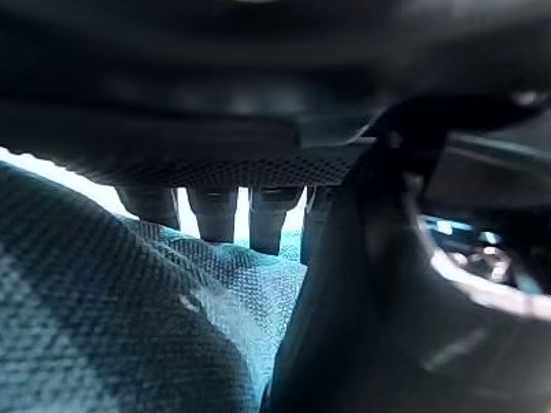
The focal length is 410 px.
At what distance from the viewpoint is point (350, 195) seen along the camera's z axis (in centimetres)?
7.3

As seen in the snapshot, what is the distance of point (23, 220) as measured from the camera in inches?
2.65

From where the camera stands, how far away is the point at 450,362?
0.06 m

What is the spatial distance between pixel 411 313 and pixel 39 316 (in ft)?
0.19

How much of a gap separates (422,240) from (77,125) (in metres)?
0.06

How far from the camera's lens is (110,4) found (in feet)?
0.17

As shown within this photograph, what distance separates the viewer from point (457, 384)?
0.202 ft

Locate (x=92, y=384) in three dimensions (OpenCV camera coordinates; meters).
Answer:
(-0.031, 0.030, 0.066)

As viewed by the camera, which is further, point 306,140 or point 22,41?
point 306,140

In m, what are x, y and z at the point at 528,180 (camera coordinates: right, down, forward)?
(0.040, -0.004, 0.069)

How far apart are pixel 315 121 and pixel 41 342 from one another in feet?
0.18

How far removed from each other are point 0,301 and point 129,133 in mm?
32

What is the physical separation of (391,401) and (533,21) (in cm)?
5.7

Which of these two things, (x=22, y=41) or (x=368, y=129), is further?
(x=368, y=129)

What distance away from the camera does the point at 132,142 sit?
0.07m

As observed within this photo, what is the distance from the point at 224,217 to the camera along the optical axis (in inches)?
4.80

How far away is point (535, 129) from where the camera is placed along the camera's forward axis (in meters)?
0.07

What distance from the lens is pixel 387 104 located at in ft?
0.22

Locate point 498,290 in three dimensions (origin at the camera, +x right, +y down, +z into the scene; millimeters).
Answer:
(30, 12, 58)
